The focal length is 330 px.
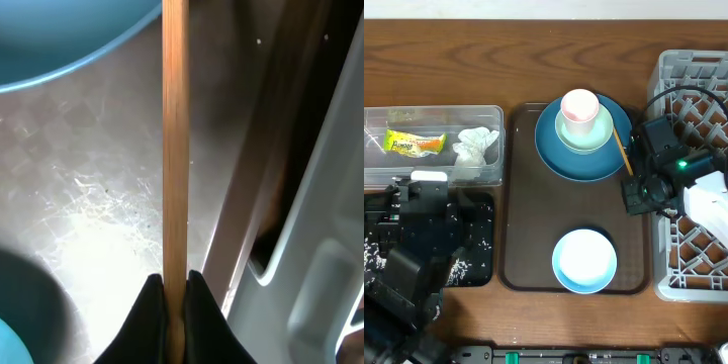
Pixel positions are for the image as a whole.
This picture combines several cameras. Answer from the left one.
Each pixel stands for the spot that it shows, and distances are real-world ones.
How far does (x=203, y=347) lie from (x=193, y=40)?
12.1 cm

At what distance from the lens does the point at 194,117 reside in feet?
0.483

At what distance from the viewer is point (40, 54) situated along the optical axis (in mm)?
132

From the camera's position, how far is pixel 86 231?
161 mm

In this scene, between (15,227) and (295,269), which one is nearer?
(295,269)

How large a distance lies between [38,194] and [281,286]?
117 millimetres

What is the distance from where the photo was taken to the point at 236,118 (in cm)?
14.7

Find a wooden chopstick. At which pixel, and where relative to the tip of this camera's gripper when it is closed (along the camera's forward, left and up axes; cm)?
[176,132], offset (-1.7, -0.3, 4.6)

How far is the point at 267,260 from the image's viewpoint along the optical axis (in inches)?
6.19

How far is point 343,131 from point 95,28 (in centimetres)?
10.1

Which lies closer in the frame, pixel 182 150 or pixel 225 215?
pixel 182 150

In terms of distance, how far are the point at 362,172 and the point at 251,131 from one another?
6.0 centimetres

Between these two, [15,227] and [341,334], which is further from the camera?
[15,227]

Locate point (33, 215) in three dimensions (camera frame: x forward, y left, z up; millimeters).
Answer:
(160, 75, -17)

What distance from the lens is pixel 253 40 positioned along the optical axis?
13.9 centimetres

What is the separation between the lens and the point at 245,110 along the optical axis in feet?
0.478

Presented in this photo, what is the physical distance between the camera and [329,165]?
10.8 cm

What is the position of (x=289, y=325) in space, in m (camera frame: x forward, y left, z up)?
(0.108, -0.035, -0.047)
